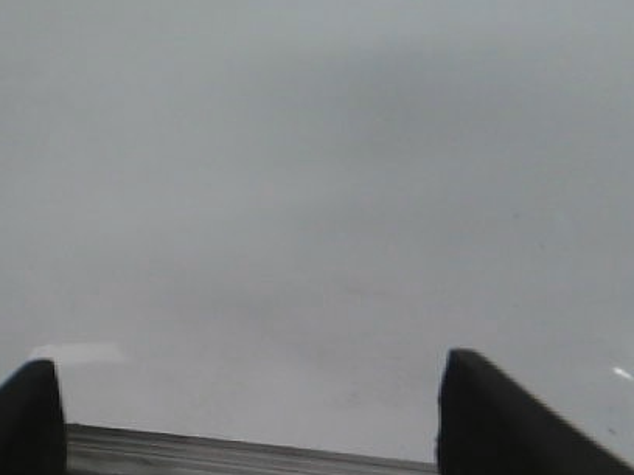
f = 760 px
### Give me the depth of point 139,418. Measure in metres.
0.286m

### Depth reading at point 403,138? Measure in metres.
0.261m

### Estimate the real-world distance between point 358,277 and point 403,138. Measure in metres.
0.050m

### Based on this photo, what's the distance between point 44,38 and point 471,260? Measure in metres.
0.185m

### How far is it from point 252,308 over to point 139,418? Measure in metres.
0.062m

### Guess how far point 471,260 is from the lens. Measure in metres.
0.256m

